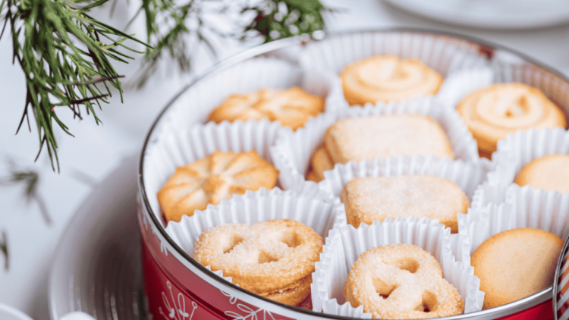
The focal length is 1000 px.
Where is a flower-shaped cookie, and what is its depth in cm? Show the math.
Position in the image: (215, 181)
Endpoints: (160, 199), (268, 164)
Size in the image = √((268 - 160)² + (199 - 164)²) = 114 px
True size ≈ 4.9 cm
Depth = focal length × true size / size in the image = 1000 × 4.9 / 114 = 43.0 cm
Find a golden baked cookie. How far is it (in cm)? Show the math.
Position in the image: (380, 139)
Endpoints: (316, 151), (444, 132)
Size in the image = √((444 - 316)² + (151 - 132)²) = 129 px
True size ≈ 5.8 cm
Depth = focal length × true size / size in the image = 1000 × 5.8 / 129 = 45.0 cm
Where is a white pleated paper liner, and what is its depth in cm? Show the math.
Position in the image: (317, 127)
Endpoints: (271, 151), (461, 120)
Size in the image = √((461 - 271)² + (151 - 120)²) = 193 px
True size ≈ 8.8 cm
Depth = focal length × true size / size in the image = 1000 × 8.8 / 193 = 45.6 cm
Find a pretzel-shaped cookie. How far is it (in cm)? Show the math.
Position in the image: (264, 256)
Endpoints: (194, 244), (314, 267)
Size in the image = √((314 - 194)² + (267 - 244)²) = 122 px
True size ≈ 4.7 cm
Depth = focal length × true size / size in the image = 1000 × 4.7 / 122 = 38.5 cm
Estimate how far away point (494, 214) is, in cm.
41.2
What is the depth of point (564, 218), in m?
0.415
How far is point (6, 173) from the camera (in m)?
0.491
